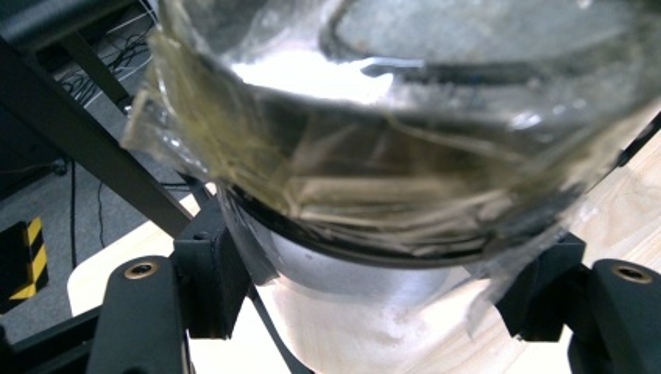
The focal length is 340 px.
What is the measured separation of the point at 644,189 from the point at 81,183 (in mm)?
1615

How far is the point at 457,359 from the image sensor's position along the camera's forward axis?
0.962ft

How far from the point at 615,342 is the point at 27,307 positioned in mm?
1462

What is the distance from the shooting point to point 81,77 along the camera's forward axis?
67.61 inches

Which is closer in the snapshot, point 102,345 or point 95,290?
point 102,345

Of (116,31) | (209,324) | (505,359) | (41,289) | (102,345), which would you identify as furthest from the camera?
(116,31)

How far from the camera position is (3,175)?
1250mm

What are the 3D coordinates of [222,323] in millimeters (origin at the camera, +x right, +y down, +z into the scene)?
(-25, 31, 77)

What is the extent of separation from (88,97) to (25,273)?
2.912 feet

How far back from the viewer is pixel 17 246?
3.889 feet

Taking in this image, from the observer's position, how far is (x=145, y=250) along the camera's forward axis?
414 mm

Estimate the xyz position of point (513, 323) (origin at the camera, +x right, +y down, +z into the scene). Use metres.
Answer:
(0.044, 0.033, 0.081)

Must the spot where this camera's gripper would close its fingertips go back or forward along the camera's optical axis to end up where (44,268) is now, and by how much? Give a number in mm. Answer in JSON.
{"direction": "forward", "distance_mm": 1013}

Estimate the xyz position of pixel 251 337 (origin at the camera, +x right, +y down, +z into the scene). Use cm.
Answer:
(-8.1, 15.4, 34.5)

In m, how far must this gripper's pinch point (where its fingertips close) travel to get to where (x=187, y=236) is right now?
0.057

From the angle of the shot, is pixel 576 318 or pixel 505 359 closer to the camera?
pixel 576 318

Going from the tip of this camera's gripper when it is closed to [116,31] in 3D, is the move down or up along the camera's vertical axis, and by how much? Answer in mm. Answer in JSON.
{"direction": "up", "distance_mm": 816}

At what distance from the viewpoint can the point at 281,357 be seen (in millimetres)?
330

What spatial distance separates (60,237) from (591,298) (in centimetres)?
151.8

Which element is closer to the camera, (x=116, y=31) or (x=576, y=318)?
(x=576, y=318)

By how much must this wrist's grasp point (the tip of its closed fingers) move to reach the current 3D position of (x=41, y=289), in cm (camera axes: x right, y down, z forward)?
(-94.4, 32.1, 97.0)

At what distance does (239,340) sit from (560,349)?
0.974 feet

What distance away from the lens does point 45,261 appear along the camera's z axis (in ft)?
3.746

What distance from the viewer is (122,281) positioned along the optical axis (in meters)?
0.064

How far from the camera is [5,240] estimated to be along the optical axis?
1.203m

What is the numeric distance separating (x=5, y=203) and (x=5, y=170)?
0.552 feet

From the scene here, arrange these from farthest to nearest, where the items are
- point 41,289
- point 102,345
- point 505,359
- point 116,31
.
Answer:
point 116,31, point 41,289, point 505,359, point 102,345
